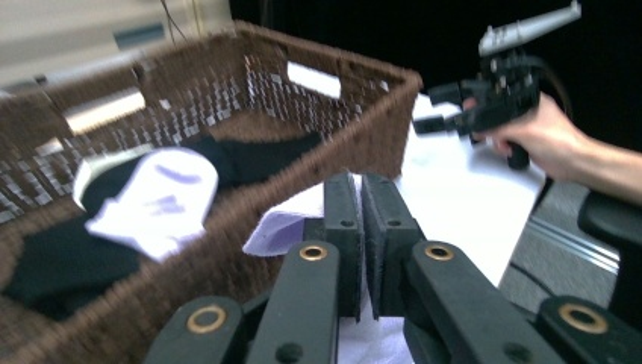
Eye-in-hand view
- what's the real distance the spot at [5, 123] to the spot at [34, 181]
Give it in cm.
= 6
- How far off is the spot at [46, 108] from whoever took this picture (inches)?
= 12
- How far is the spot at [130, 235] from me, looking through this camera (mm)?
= 283
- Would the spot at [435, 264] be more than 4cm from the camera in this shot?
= yes
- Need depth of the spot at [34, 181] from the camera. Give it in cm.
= 31
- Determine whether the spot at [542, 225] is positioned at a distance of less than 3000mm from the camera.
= yes
